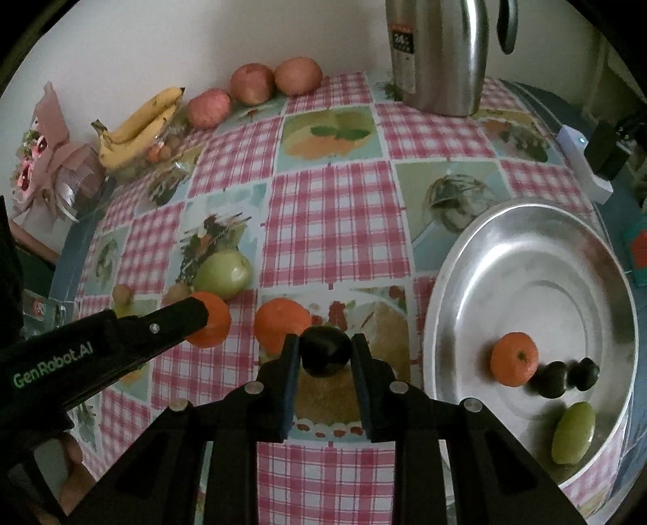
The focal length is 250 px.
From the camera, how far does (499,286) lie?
0.152 metres

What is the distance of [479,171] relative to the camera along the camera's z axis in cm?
19.0

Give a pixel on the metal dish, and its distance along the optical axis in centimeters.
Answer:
[477, 242], 14.5 centimeters

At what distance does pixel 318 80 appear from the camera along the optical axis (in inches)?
11.06

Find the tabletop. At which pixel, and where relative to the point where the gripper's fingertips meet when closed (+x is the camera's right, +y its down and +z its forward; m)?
[335, 210], offset (0.010, -0.094, 0.078)

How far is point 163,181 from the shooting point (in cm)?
29.8

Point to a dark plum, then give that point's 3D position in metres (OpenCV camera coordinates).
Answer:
[325,350], at (0.002, 0.033, 0.109)

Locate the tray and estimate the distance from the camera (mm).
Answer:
(457, 258), 139 mm

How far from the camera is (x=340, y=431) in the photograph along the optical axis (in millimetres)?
146

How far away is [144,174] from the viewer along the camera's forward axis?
1.100 ft

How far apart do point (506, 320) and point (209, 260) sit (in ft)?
0.754

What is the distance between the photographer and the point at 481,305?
151mm

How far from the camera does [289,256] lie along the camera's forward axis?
0.664ft

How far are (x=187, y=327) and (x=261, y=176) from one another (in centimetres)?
19.0

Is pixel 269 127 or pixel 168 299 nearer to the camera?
pixel 168 299

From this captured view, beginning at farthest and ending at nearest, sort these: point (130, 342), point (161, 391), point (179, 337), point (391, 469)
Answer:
1. point (161, 391)
2. point (391, 469)
3. point (179, 337)
4. point (130, 342)

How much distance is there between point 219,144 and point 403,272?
299 mm

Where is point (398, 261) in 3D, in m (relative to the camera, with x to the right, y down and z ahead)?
(0.057, -0.012, 0.180)

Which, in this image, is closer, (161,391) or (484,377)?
(484,377)

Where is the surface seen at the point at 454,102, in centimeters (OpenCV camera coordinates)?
(15.7, -20.8, 20.9)

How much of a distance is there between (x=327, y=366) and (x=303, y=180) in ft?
0.598
